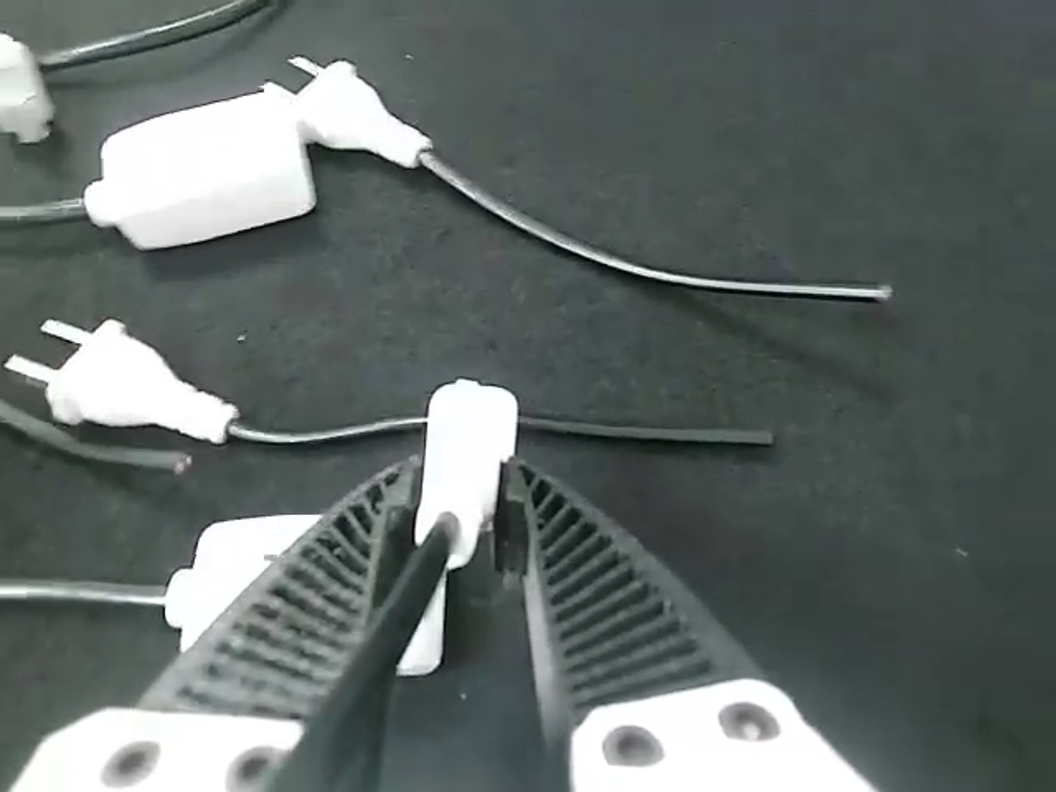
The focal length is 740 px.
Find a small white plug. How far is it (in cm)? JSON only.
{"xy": [27, 111], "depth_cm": 20.4}
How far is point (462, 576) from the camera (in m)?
0.16
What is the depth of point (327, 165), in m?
0.20
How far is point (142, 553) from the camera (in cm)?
16.2
